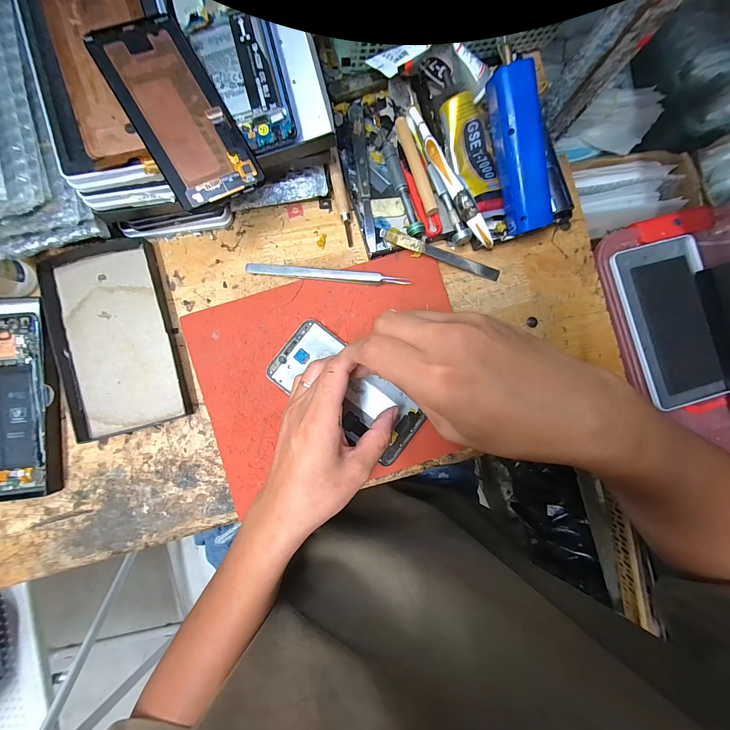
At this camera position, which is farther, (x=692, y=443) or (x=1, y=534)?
(x=1, y=534)

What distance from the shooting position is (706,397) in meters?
0.354

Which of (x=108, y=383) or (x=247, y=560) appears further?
(x=108, y=383)

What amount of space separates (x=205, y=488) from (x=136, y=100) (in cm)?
31.4

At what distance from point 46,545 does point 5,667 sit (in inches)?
20.97

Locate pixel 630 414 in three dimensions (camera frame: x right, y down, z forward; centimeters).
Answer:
(13.8, 2.6, 16.5)

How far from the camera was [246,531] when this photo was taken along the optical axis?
0.252m

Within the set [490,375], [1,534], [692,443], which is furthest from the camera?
[1,534]

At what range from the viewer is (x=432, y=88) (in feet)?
1.015

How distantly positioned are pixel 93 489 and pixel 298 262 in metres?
0.287

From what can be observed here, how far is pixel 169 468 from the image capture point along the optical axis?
301mm

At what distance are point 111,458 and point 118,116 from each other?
0.938ft

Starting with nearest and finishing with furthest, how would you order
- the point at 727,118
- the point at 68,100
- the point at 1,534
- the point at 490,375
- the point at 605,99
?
the point at 490,375 < the point at 68,100 < the point at 1,534 < the point at 605,99 < the point at 727,118

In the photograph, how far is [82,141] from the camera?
9.18 inches

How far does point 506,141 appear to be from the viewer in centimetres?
27.8

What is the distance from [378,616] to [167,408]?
25.9cm

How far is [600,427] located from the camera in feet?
0.526

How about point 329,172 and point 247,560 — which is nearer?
point 247,560

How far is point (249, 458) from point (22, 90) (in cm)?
32.4

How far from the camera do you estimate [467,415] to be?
16.6 centimetres

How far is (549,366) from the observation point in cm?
17.2

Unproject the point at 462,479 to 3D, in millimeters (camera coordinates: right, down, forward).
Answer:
(149, 175, 483)

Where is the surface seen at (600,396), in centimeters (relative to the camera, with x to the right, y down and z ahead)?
(12.3, 1.6, 16.6)
